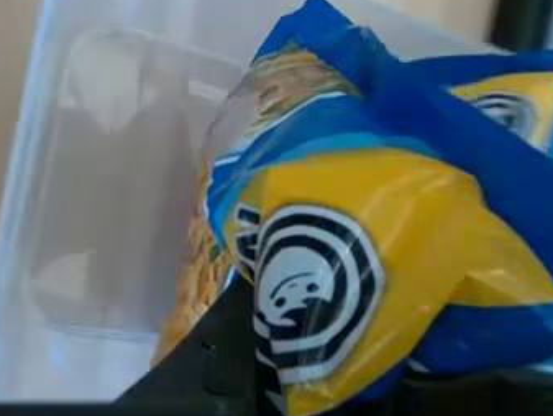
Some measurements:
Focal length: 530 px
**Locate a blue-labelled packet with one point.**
(427,267)

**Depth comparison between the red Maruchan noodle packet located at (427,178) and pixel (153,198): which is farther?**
The camera can't see the red Maruchan noodle packet from here.

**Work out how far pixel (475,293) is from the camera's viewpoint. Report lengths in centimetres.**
6.8 centimeters.

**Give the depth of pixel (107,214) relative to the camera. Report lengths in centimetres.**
19.7 centimeters from the camera.

